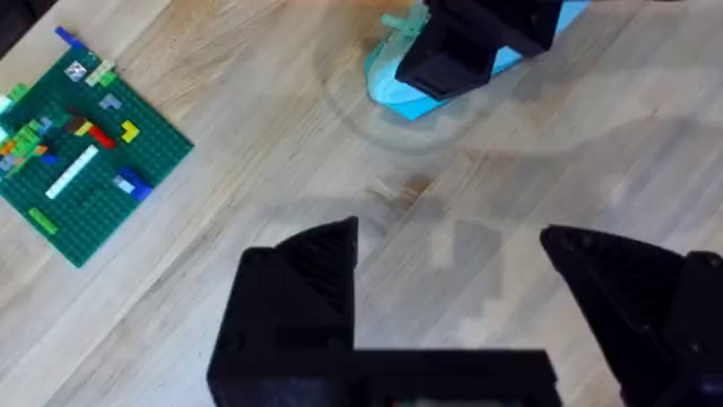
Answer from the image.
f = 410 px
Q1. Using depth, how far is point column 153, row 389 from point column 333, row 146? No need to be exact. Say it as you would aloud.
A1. twenty-eight centimetres

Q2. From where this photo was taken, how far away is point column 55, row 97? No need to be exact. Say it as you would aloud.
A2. forty-one centimetres

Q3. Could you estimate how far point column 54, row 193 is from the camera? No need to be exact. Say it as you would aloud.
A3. forty centimetres

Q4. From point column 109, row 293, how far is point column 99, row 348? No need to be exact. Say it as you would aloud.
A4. five centimetres

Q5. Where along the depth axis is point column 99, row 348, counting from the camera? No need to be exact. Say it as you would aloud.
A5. thirty-nine centimetres

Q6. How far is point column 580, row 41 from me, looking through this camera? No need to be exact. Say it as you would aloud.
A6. forty-two centimetres

